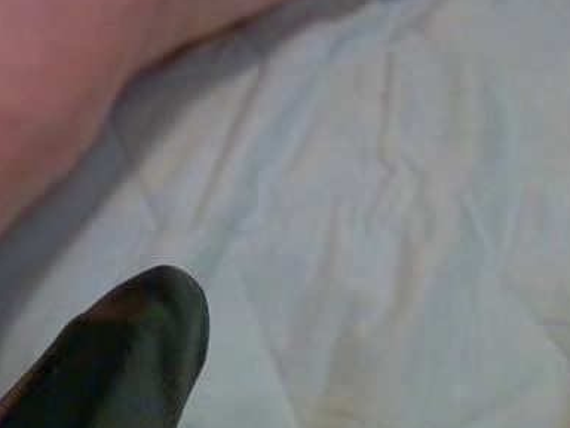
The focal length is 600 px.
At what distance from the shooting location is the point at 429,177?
0.286 meters

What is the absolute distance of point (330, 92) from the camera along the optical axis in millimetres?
327

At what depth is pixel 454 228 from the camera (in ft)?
0.867

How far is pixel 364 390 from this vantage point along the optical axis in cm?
21.8

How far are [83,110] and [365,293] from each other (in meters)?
0.126

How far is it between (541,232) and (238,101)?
0.537 ft

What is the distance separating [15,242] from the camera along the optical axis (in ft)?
0.830

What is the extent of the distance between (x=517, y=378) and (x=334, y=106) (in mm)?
168

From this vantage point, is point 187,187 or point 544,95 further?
point 544,95

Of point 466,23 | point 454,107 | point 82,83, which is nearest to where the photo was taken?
point 82,83

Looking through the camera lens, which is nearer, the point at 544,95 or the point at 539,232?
the point at 539,232

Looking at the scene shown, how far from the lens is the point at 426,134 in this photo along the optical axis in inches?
12.10

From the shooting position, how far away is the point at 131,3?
9.26 inches

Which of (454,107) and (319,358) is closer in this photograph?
(319,358)

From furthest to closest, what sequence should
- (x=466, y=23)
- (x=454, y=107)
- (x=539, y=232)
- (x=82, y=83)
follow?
(x=466, y=23), (x=454, y=107), (x=539, y=232), (x=82, y=83)

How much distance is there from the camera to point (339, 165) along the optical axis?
288 millimetres

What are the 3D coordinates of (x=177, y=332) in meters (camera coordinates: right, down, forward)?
(-0.016, 0.018, 0.090)

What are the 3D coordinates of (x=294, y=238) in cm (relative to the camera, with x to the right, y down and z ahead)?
(0.4, 1.1, 25.9)

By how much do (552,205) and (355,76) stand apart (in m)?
0.131

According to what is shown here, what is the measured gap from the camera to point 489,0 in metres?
0.416

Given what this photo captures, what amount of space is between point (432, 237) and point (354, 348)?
66 mm

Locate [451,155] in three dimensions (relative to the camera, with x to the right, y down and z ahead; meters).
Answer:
(0.084, -0.030, 0.298)
